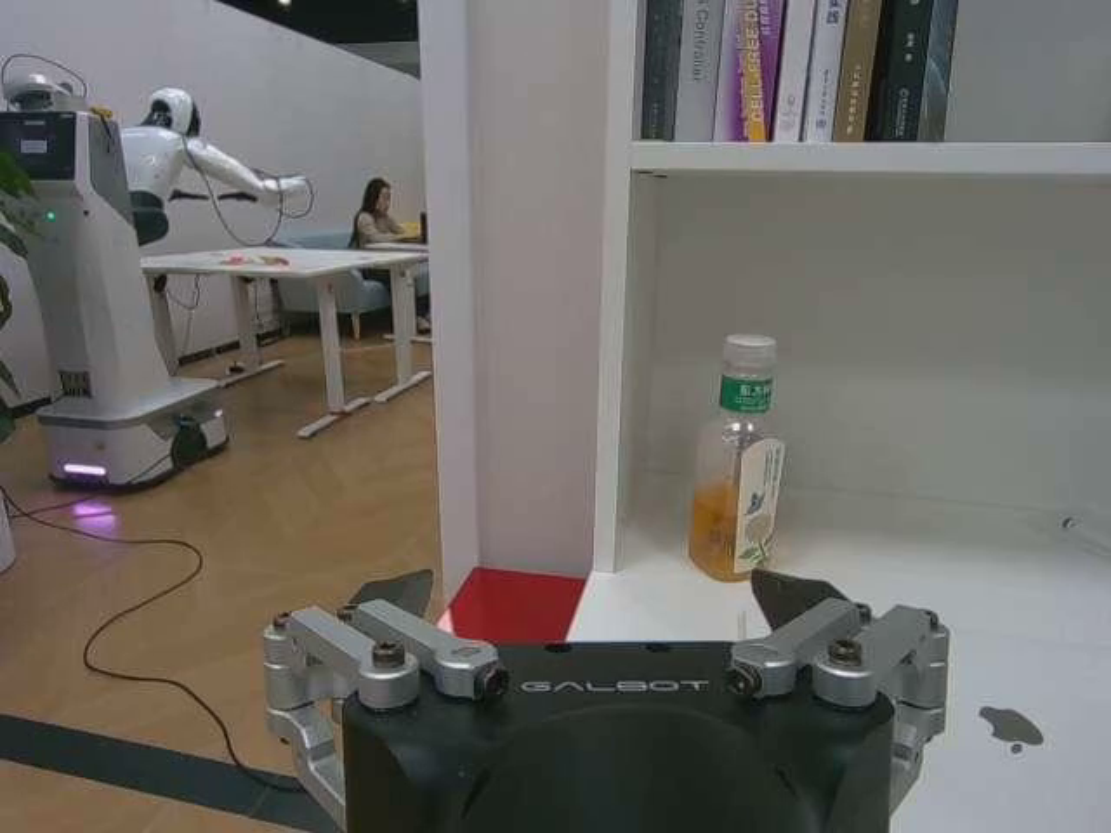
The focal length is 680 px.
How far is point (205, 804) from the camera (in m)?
1.221
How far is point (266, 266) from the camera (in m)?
3.101
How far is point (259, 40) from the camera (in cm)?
447.7
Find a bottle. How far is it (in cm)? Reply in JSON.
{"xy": [738, 472], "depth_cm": 53.8}
